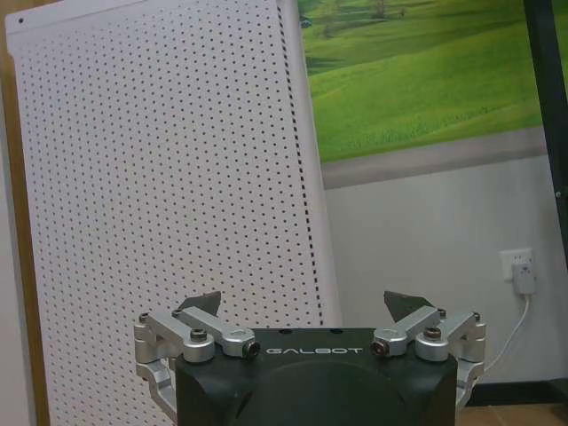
Tell me the distance between the camera and pixel (23, 343). [m] Number only.
0.697
How far is pixel (250, 67) from where the picture was taken? [m] Number only.
0.593
Not the pixel distance, the real one: how far is pixel (203, 63) from pixel (149, 50)? [m] Number only.
0.108
